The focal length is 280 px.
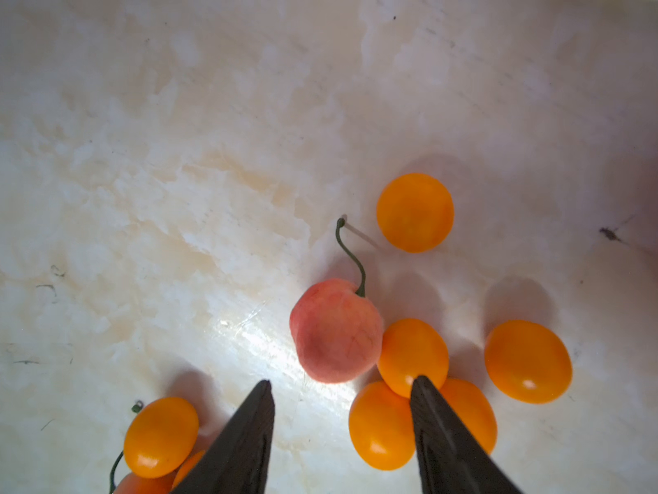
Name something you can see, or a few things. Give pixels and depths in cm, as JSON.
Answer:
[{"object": "tangerines", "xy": [413, 350], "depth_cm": 11.9}, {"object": "peach", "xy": [337, 332], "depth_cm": 10.9}]

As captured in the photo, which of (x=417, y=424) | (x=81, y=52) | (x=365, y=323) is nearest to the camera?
(x=417, y=424)

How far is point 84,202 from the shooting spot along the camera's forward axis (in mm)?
164

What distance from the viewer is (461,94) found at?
0.418 ft

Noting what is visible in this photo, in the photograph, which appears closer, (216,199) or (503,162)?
(503,162)

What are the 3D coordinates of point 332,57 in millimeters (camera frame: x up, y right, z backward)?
(88, 2, -134)

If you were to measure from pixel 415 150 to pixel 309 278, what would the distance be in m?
0.082

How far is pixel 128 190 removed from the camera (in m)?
0.159

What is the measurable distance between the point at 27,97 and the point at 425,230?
0.741ft

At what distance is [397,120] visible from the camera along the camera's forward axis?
13.3cm

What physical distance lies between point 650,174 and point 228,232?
20.8 centimetres

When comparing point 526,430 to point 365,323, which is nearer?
point 365,323

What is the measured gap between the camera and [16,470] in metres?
0.193

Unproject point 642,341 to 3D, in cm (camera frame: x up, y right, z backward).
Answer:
(-4.3, 15.3, -12.8)

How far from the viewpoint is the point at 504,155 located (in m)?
0.128

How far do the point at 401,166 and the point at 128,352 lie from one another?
18.4 cm

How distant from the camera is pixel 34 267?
0.569 ft

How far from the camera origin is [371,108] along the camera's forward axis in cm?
13.4
